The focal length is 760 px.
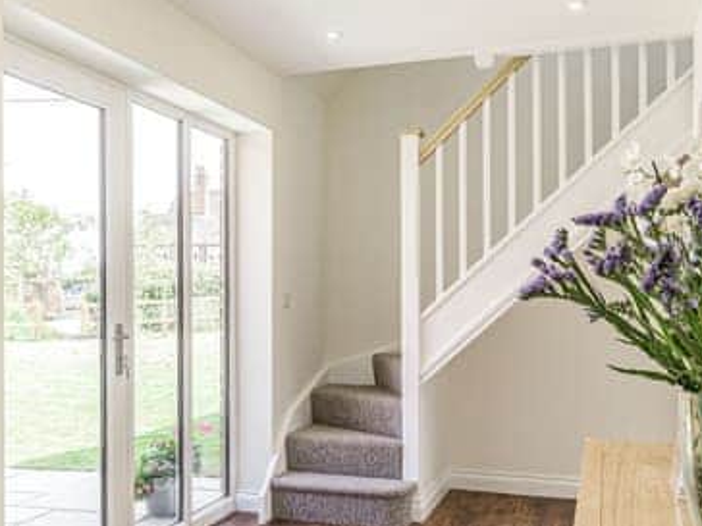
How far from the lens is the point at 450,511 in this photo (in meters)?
4.33

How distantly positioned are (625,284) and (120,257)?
2.66 m

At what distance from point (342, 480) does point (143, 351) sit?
135cm

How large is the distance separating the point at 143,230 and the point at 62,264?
0.60 metres

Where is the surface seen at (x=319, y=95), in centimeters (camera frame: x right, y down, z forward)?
(-20, -109, 513)

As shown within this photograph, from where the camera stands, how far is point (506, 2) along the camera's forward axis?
11.1ft

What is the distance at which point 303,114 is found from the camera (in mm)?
4905

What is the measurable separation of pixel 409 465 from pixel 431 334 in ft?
2.43

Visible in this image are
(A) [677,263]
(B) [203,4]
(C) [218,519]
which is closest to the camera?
(A) [677,263]

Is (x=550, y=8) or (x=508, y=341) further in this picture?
(x=508, y=341)

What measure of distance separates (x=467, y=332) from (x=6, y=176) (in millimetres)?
2377

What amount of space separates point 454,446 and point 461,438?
7cm

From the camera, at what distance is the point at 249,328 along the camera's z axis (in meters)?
4.39

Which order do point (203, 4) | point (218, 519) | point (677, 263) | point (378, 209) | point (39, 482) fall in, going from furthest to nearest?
point (378, 209) → point (218, 519) → point (203, 4) → point (39, 482) → point (677, 263)

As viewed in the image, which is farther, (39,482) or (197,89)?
(197,89)

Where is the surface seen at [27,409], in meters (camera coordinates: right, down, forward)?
(-1.19, 0.54, 2.84)

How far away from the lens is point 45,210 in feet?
9.76

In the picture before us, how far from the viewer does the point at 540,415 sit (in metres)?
4.72

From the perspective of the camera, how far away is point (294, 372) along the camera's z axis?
15.4 ft

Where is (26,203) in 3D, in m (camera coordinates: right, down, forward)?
(-1.19, -0.21, 2.88)

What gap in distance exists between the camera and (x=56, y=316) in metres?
3.02

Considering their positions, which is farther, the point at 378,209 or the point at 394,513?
the point at 378,209

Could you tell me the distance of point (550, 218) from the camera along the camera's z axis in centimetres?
406
